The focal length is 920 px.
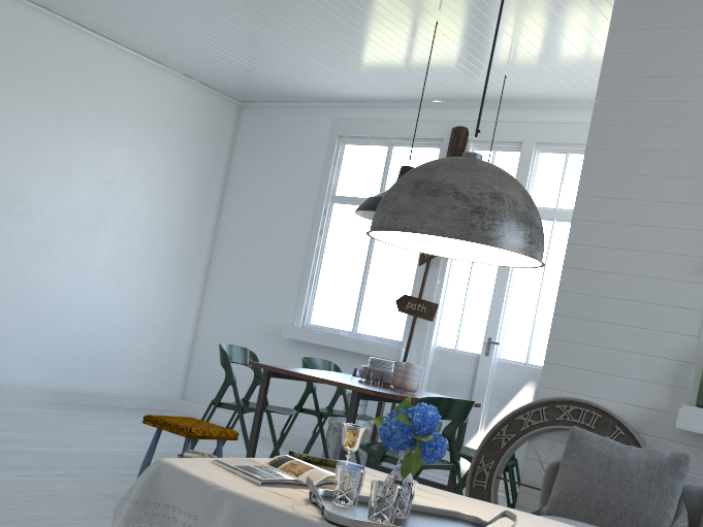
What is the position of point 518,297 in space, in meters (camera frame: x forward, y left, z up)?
(8.44, -1.52, -0.31)

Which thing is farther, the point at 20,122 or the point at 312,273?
the point at 312,273

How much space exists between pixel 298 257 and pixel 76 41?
3.12 metres

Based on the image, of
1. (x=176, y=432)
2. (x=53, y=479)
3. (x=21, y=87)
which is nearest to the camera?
(x=176, y=432)

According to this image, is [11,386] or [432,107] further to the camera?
[432,107]

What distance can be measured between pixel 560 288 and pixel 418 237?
2.52 m

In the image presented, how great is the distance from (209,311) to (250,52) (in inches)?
126

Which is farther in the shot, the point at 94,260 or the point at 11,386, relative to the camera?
the point at 94,260

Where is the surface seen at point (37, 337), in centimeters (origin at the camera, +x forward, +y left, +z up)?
(879, 308, -73)

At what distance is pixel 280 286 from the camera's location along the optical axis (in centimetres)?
995

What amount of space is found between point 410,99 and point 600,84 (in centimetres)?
369

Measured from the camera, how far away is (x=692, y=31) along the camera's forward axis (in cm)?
551

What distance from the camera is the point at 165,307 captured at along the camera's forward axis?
10136 mm

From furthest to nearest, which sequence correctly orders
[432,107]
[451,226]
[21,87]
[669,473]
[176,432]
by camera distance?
[432,107], [21,87], [176,432], [669,473], [451,226]

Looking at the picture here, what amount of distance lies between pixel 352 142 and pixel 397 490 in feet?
24.5

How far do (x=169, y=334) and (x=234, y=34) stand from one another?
363 cm

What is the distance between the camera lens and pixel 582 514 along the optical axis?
15.2 feet

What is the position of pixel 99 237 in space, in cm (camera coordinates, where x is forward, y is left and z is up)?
(928, 258, 27)

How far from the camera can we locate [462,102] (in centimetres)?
903

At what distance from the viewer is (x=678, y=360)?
205 inches

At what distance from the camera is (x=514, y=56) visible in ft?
24.5

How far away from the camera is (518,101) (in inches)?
342

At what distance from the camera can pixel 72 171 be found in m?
8.93
